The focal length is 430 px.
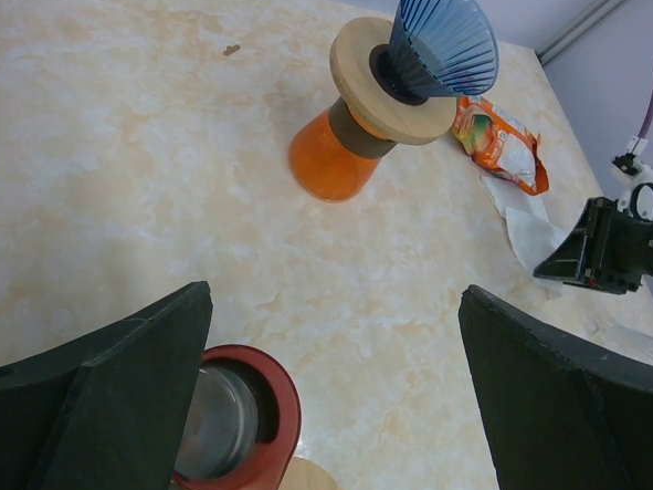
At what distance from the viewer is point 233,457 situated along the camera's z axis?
30.5 cm

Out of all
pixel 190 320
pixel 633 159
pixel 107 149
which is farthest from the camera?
pixel 633 159

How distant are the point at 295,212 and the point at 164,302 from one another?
1.010ft

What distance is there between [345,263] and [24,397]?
376 millimetres

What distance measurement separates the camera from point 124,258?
0.34 meters

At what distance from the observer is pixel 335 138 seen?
1.270 ft

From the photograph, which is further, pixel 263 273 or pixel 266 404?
pixel 263 273

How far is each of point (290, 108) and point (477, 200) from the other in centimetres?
27.3

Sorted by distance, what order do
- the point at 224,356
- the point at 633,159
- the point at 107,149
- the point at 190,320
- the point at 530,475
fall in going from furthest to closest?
the point at 633,159 > the point at 107,149 > the point at 224,356 > the point at 190,320 > the point at 530,475

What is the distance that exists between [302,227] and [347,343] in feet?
0.39

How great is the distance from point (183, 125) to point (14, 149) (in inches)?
5.36

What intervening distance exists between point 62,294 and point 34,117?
15.0 cm

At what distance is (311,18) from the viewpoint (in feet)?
1.79

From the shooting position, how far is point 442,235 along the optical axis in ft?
1.68

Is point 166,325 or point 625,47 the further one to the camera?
point 625,47

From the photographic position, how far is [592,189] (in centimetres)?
72.0

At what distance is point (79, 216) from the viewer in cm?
33.5

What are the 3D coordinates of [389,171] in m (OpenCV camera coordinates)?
(0.075, -0.086, 0.510)

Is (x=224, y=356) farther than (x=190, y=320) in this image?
Yes

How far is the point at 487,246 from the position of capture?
0.54m

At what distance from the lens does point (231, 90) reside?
44.7 cm

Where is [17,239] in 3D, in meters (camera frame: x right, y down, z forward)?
(-0.223, -0.004, 0.309)

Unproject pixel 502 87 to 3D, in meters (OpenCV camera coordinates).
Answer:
(0.291, -0.260, 0.706)
